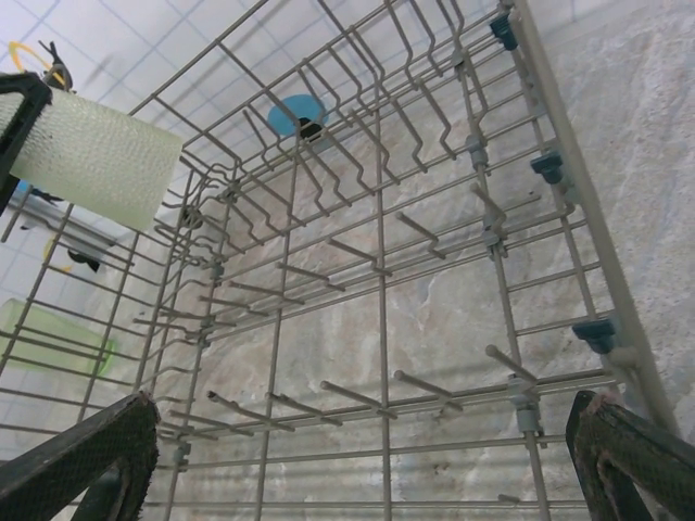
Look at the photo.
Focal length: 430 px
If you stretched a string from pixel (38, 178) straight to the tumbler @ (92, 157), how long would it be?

3.6cm.

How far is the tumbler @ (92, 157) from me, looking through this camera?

27.5cm.

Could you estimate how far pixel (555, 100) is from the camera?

14.9cm.

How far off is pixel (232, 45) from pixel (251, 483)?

44.0cm.

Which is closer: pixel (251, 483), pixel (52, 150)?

Pixel (52, 150).

